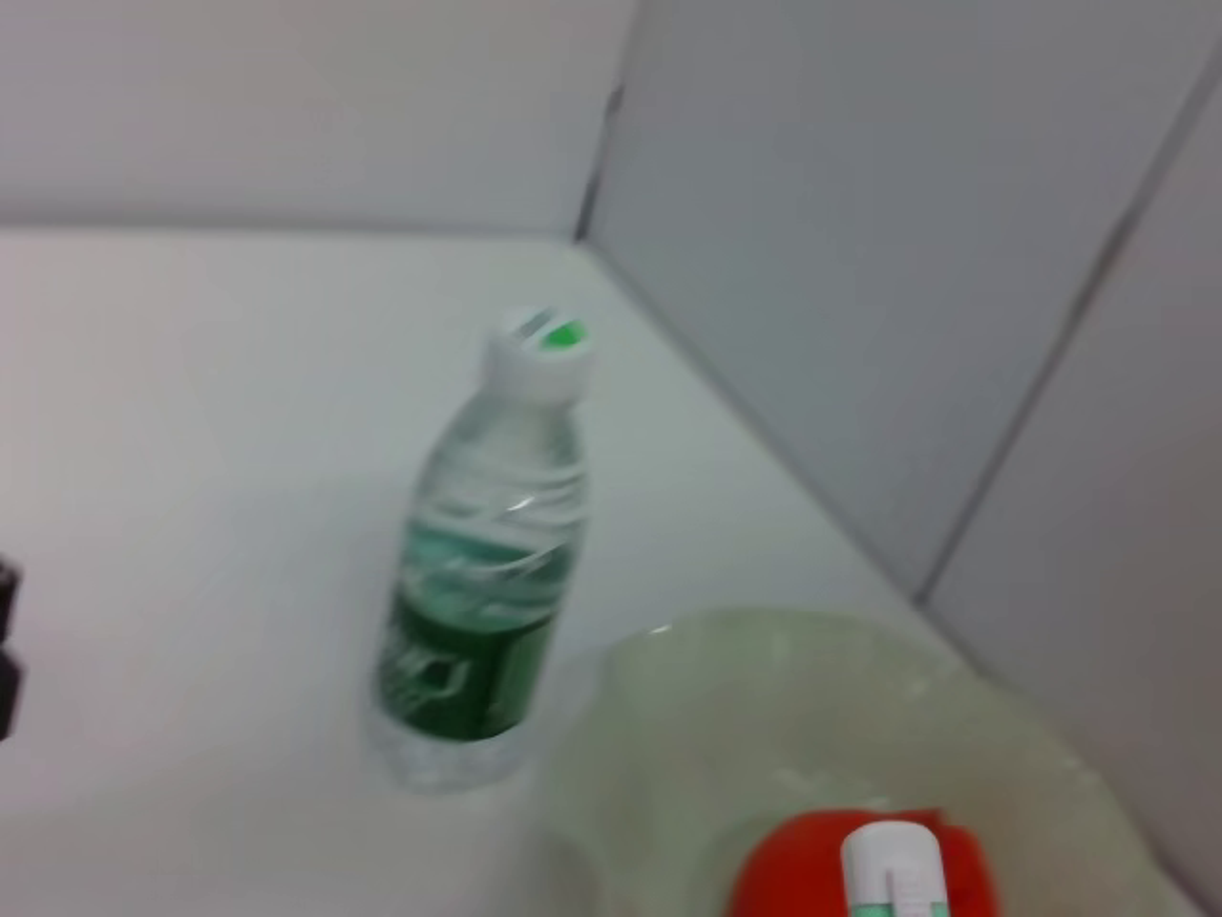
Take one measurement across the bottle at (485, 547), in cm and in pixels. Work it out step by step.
Real span ≈ 5.7 cm
Endpoints: (405, 525), (570, 572)
Apparent span = √((570 - 405)² + (572 - 525)²) = 172 px
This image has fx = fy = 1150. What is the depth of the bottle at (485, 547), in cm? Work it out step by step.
Depth = focal length × real span / apparent span = 1150 × 5.7 / 172 = 38.1 cm
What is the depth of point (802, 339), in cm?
65.0
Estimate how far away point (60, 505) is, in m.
0.497
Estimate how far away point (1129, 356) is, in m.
0.474
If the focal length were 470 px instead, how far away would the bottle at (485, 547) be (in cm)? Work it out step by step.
Depth = focal length × real span / apparent span = 470 × 5.7 / 172 = 15.6 cm
